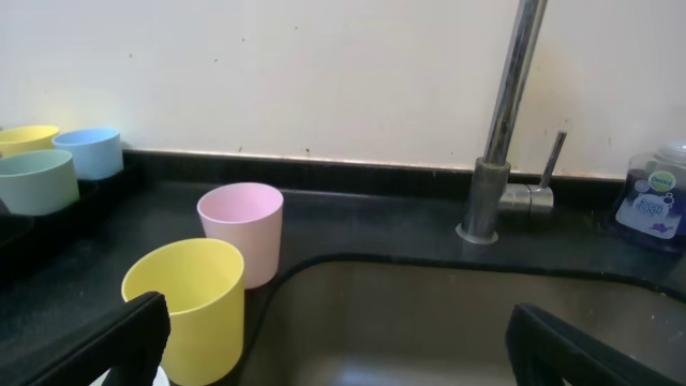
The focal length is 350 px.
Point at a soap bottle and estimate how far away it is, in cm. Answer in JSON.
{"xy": [646, 219], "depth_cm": 40.4}
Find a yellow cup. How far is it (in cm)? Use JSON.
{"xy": [191, 269], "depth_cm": 26.0}
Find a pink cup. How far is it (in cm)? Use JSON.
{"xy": [241, 207], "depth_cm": 34.0}
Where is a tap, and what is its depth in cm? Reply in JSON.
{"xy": [496, 194], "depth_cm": 37.9}
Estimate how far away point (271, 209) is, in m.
0.34
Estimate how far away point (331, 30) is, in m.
0.42
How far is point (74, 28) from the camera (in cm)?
45.0
